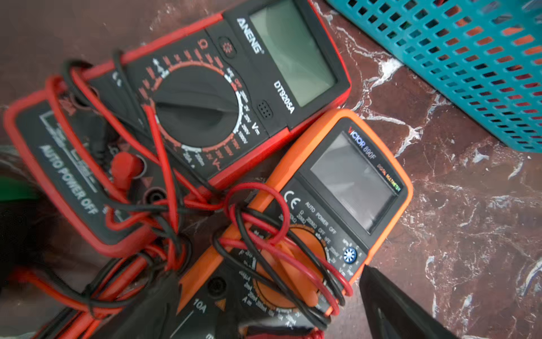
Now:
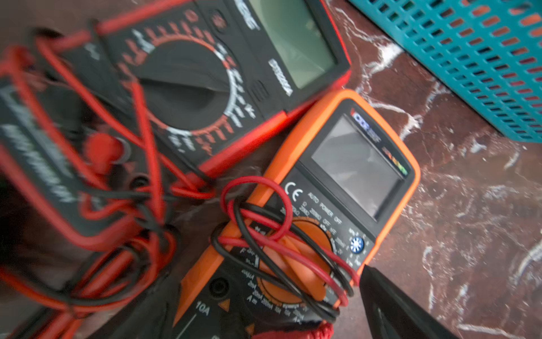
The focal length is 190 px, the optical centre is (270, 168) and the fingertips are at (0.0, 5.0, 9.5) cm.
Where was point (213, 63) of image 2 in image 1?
[222, 86]
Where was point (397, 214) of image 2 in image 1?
[392, 227]
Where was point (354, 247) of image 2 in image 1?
[347, 257]
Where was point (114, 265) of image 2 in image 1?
[130, 270]
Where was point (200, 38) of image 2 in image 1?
[210, 63]
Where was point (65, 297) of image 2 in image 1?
[86, 299]
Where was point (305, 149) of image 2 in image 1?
[305, 161]
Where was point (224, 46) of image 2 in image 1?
[232, 70]
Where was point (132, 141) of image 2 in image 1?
[149, 159]
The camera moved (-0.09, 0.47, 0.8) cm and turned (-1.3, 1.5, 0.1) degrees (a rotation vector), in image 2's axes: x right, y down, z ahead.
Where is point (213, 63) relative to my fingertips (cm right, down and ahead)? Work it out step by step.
Match in image 1: (222, 86)
Lens distortion: small
Without the rotation = (222, 86) rotated by (1.3, -1.5, -0.1) degrees = (216, 80)
Disparity in y = 80 − 63 = 17 px
Pixels from centre = 80 − 168 = -88 px
Depth = (focal length × move down − pixels from centre × move ahead) / disparity = (190 × 0.47 − (-88) × 0.8) / 17 = (89.3 − (-70.4)) / 17 = 159.7 / 17 = 9.4 cm
Right of the camera ≈ -2.8 cm
Down from the camera ≈ -4.9 cm
Offset = (right, down, depth) − fingertips = (-2.8, -4.9, 9.4) − (0.0, 5.0, 9.5) = (-2.8, -9.9, -0.1) cm
Between the fingers? no
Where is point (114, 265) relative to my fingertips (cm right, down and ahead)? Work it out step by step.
Match in image 1: (130, 270)
Lens distortion: small
Without the rotation = (130, 270) rotated by (1.3, -1.5, -0.1) degrees = (124, 267)
Disparity in x = 124 − 114 = 10 px
Pixels from centre = 124 − 270 = -146 px
Depth = (focal length × move right − pixels from centre × move ahead) / disparity = (190 × (-0.09) − (-146) × 0.8) / 10 = (-17.1 − (-116.8)) / 10 = 99.7 / 10 = 10.0 cm
Right of the camera ≈ -8.2 cm
Down from the camera ≈ 4.8 cm
Offset = (right, down, depth) − fingertips = (-8.2, 4.8, 10.0) − (0.0, 5.0, 9.5) = (-8.2, -0.2, 0.5) cm
Between the fingers? no
